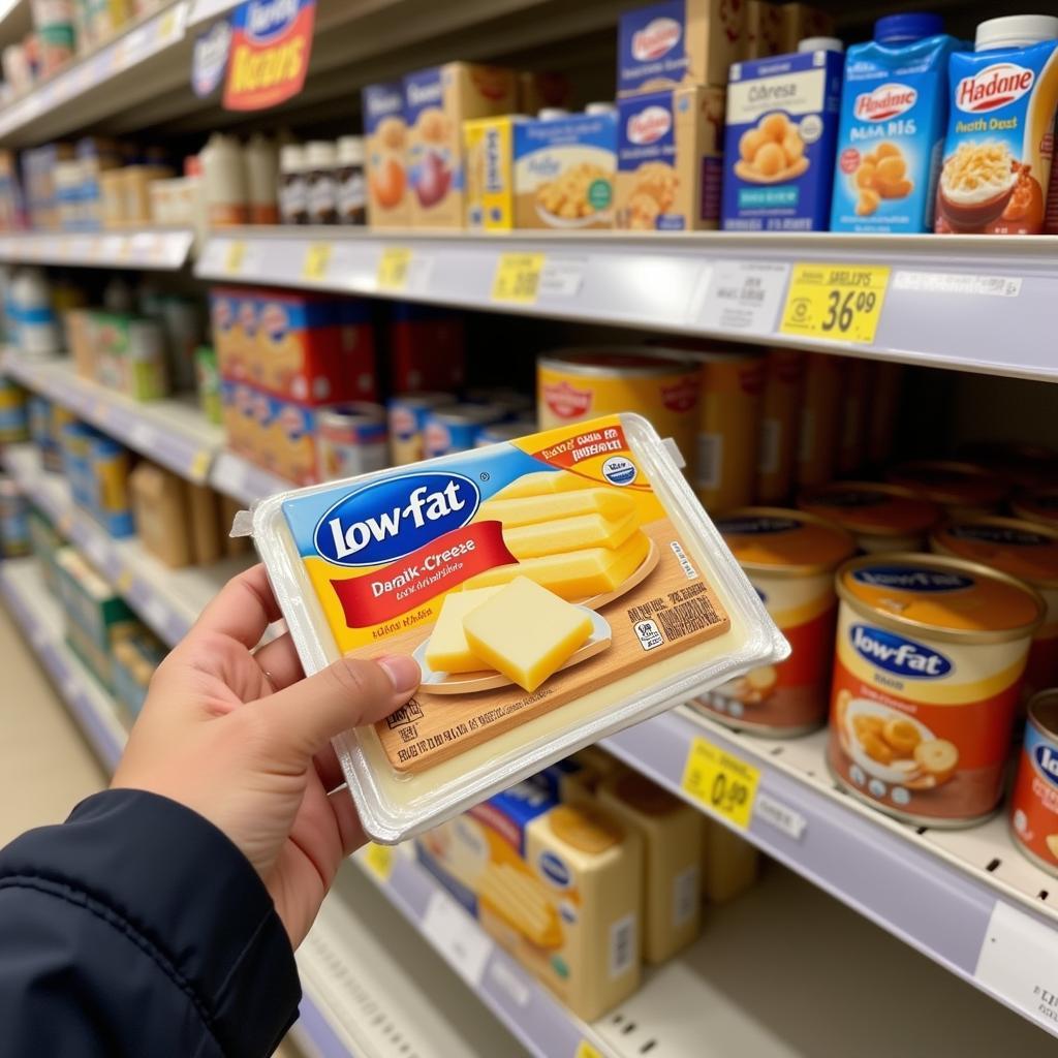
The spot at (258, 603) lies at roughly 59 cm from the camera.
The cardboard box at (549, 890) lies at a distance from the spot at (258, 603) of about 27 cm.
From the viewpoint of this photo, the beige box at (662, 861) is 79 cm away.
A string stretched from the plastic packaging at (560, 583) to the canned food at (927, 684) would measure 15 cm.
The depth of the plastic packaging is 56 cm.
Seen from the camera, the cardboard box at (549, 890) lies at a depth of 77 cm.
Of the canned food at (927, 684) and the spot at (358, 215), the camera is farther from the spot at (358, 215).
